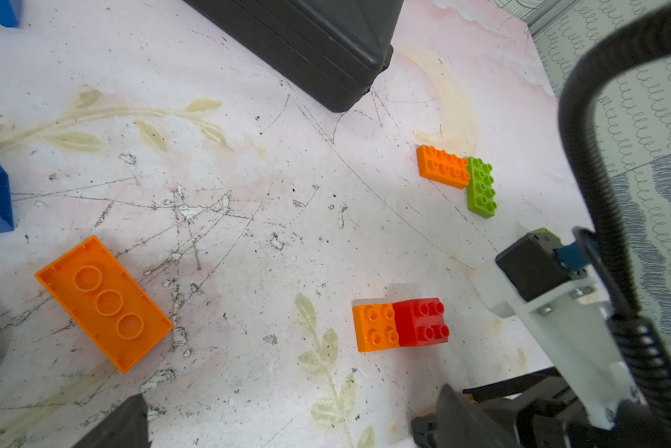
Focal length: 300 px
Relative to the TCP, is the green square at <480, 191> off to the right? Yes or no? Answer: Yes.
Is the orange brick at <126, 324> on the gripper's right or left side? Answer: Should be left.
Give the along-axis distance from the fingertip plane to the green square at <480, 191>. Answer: Looks like 26.0 cm.
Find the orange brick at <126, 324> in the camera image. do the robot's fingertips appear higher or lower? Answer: The robot's fingertips are lower in the camera image.
